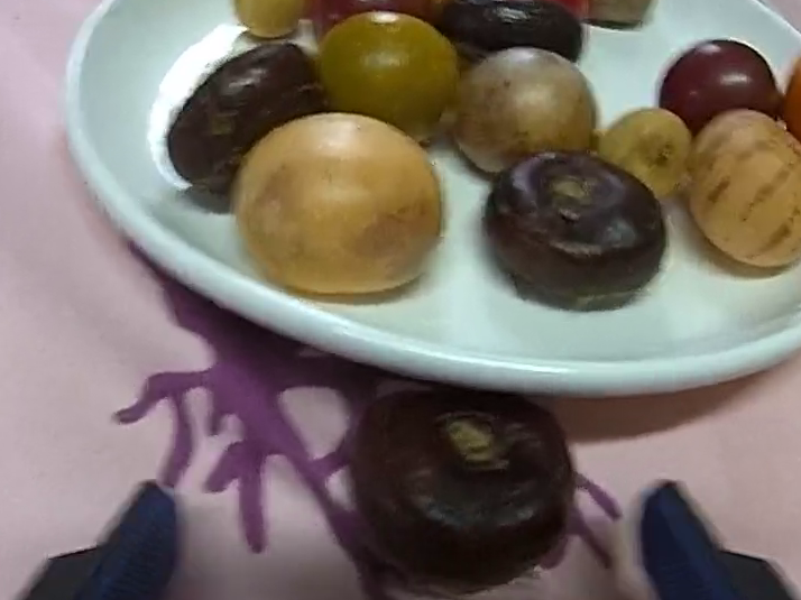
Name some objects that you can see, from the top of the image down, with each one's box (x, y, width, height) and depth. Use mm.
yellow-green tomato: [319, 12, 140, 129], 169 mm
dark brown water chestnut: [167, 41, 161, 154], 148 mm
yellow round potato: [232, 113, 211, 183], 135 mm
dark brown water chestnut: [484, 153, 184, 155], 148 mm
dark brown water chestnut: [352, 389, 222, 205], 113 mm

